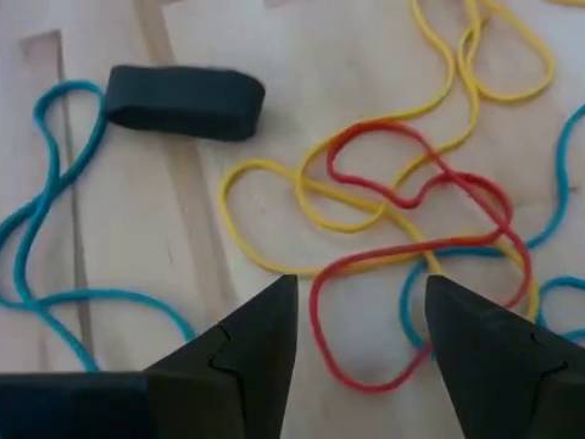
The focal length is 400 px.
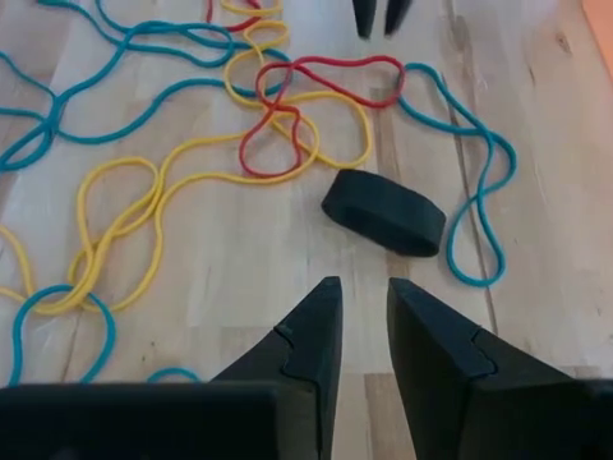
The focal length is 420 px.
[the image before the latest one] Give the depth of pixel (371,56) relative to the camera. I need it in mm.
159 mm.
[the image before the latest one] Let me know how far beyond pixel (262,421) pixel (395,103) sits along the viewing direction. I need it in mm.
78 mm.
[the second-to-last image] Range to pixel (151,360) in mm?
117 mm.
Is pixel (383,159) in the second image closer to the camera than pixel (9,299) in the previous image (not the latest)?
No.
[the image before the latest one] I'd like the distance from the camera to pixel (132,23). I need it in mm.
178 mm.
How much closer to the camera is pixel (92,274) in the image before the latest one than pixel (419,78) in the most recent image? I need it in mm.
109 mm.
